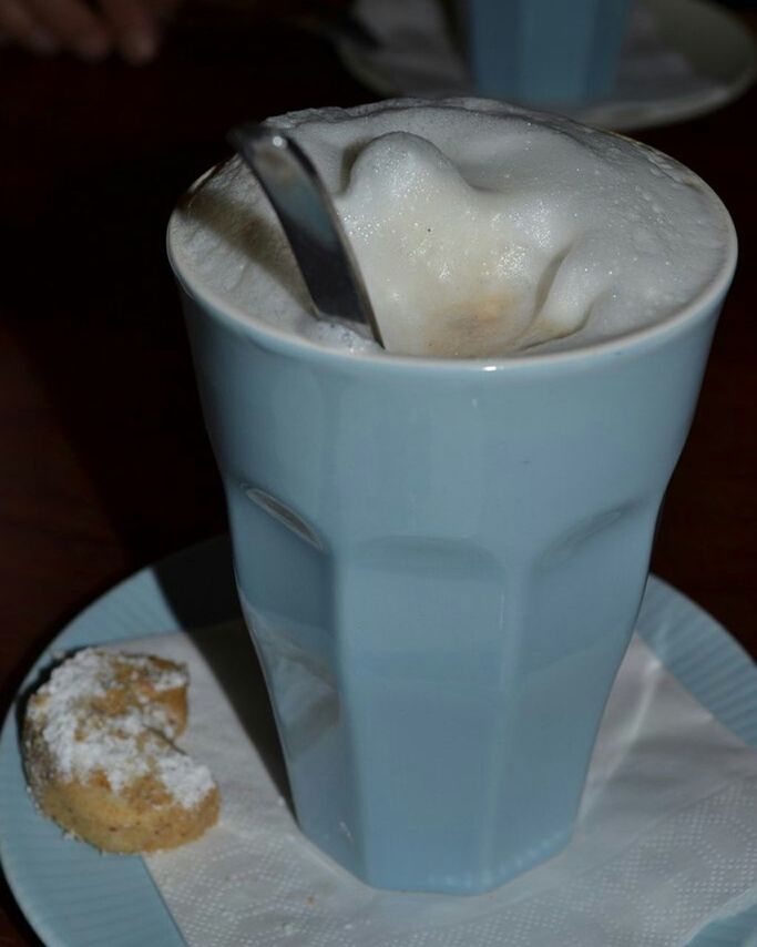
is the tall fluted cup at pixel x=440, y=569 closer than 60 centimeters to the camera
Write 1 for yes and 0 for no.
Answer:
1
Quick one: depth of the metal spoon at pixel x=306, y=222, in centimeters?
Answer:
33.4 centimeters
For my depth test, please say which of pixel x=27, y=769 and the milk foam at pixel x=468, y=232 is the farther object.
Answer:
pixel x=27, y=769
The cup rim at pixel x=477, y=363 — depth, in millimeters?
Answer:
336 millimeters
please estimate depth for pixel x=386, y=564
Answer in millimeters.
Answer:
370 millimeters
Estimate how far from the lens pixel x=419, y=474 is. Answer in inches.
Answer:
13.8 inches
